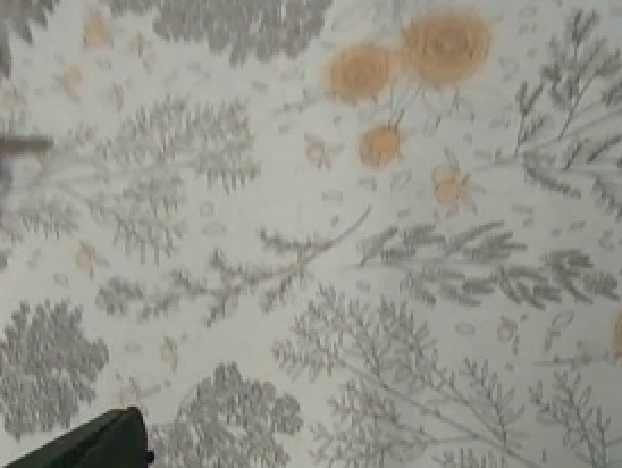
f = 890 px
### Taking 240mm as the threshold, is pixel x=166, y=12 beyond it from the camera? Reply YES or NO.
YES.

### How far is pixel x=116, y=298 from where the picture was taken? Use mm. Digits only.
410

### How far away does pixel x=230, y=162 sit from the point where this was shot? Use mm. Digits only.
419

### How much farther away does pixel x=287, y=35 sit than pixel x=427, y=344? Use mm. Digits only.
74

